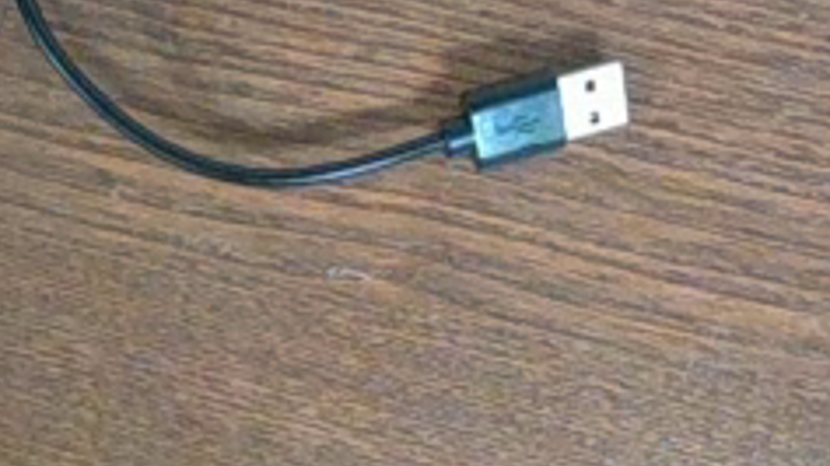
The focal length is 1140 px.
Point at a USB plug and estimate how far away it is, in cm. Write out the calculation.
Location: (530, 113)
Edge pixels: (447, 138), (624, 93)
Size in the image = sqrt((624 - 447)^2 + (138 - 93)^2) = 183 px
True size ≈ 3.3 cm
Depth = focal length * true size / size in the image = 1140 * 3.3 / 183 = 20.6 cm
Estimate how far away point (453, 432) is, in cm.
21.7
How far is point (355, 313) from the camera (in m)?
0.22
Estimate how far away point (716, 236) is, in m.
0.21
